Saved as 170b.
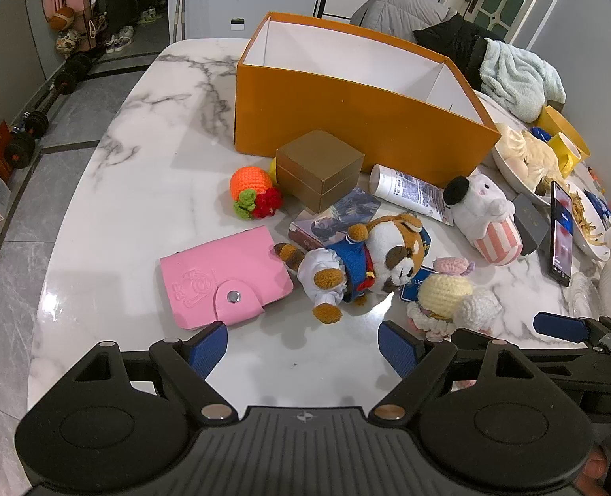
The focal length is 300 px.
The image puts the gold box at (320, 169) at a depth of 25 cm.
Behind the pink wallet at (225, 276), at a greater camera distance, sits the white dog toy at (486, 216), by 7 cm.
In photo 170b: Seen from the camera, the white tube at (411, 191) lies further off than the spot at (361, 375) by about 9 cm.
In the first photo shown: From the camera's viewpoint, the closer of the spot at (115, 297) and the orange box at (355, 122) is the spot at (115, 297).
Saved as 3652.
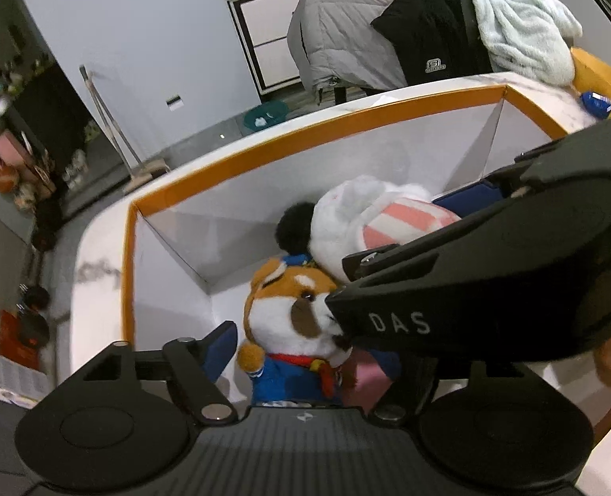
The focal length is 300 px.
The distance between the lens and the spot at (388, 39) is 58 cm.
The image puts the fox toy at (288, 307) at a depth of 14 cm.
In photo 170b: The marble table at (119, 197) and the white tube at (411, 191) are 34 cm apart.
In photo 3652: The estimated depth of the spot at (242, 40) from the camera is 135 cm.
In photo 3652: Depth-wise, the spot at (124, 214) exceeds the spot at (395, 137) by 15 cm.
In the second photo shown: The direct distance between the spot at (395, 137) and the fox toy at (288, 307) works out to 16 cm.
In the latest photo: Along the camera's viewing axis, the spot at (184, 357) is 8 cm out.
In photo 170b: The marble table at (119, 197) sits 28 cm from the camera.
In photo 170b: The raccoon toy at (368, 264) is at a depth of 23 cm.
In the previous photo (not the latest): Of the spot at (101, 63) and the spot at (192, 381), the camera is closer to the spot at (192, 381).
